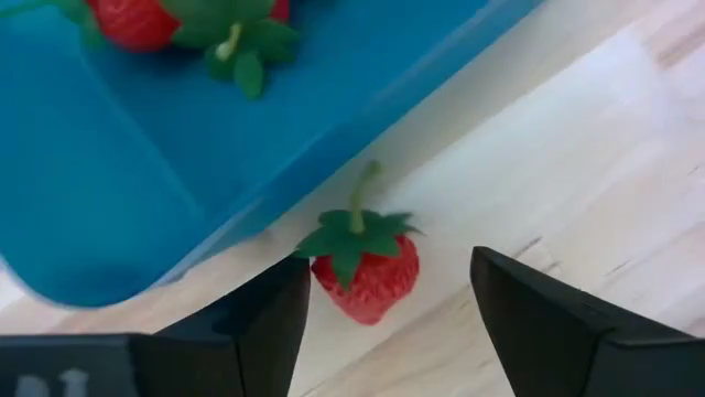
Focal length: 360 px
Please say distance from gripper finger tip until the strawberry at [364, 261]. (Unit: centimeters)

0.8 centimeters

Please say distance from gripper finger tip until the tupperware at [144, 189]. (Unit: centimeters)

8.0 centimeters

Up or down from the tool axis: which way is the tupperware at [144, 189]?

up

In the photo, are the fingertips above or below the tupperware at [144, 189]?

below

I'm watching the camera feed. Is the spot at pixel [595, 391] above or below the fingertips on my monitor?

below

